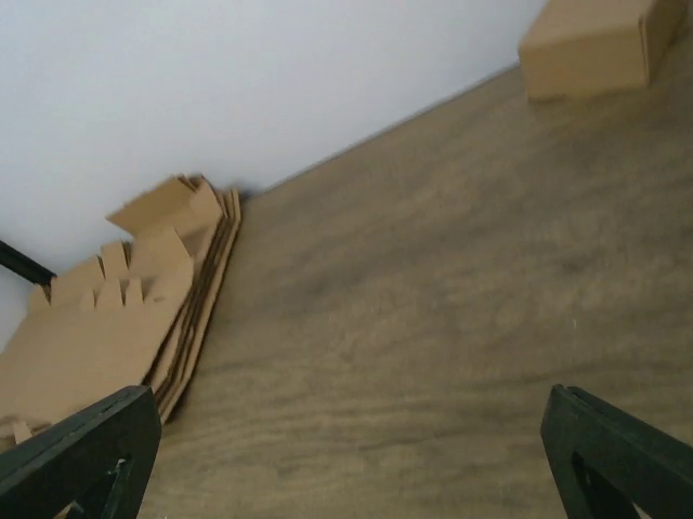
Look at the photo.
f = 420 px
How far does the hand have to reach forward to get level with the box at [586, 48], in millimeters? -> Still 332 millimeters.
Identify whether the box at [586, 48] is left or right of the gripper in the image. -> For the box at [586, 48], it's right.
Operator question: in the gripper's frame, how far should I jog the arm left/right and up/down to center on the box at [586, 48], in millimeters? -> You'd move 201 millimeters right and 84 millimeters up.
